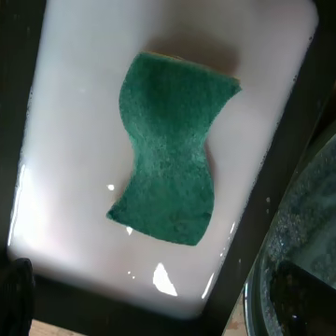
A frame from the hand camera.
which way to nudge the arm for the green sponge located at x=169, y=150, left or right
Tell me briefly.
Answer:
It's right for the green sponge located at x=169, y=150.
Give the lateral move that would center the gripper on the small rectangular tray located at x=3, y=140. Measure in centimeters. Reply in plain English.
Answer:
Roughly 10.1 centimeters to the left for the small rectangular tray located at x=3, y=140.
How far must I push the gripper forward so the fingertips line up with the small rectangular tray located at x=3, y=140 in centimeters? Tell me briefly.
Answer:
I'd say 11.9 centimeters.
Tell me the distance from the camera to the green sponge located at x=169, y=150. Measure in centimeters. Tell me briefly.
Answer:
About 19.1 centimeters.
